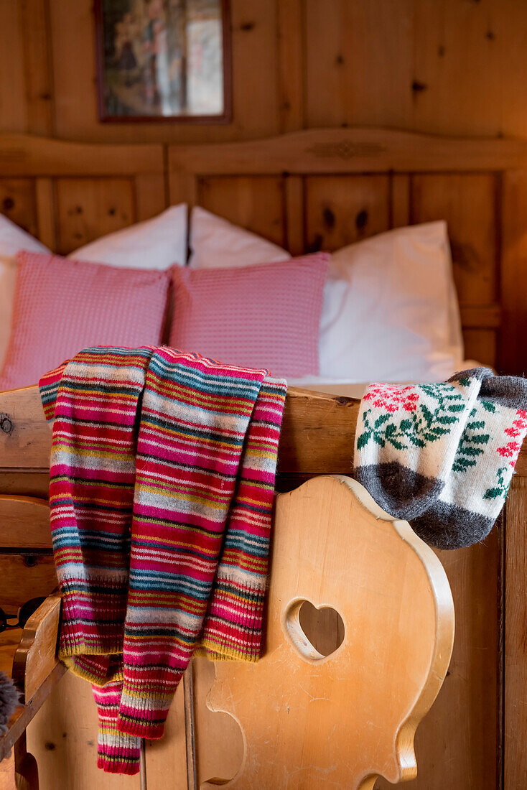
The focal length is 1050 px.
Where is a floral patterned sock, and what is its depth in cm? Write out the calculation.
Position in the image: (412, 440)
Opposite edges: (376, 500), (466, 370)
Apparent span = sqrt((466 - 376)^2 + (500 - 370)^2) = 158 px
True span: about 21.7 cm
Depth = focal length * true span / apparent span = 1050 * 21.7 / 158 = 144.2 cm
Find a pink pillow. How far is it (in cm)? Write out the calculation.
Position in the image: (252, 313)
Opposite edges: (174, 313), (319, 314)
Apparent span = sqrt((319 - 174)^2 + (314 - 313)^2) = 145 px
True span: about 32.7 cm
Depth = focal length * true span / apparent span = 1050 * 32.7 / 145 = 236.8 cm
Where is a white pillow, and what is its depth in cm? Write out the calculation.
Position in the image: (365, 299)
Opposite edges: (192, 230), (462, 340)
Apparent span = sqrt((462 - 192)^2 + (340 - 230)^2) = 292 px
True span: about 72.3 cm
Depth = focal length * true span / apparent span = 1050 * 72.3 / 292 = 260.0 cm
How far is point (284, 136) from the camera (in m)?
2.817
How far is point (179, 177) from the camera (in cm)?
285.1
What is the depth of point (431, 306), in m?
2.608
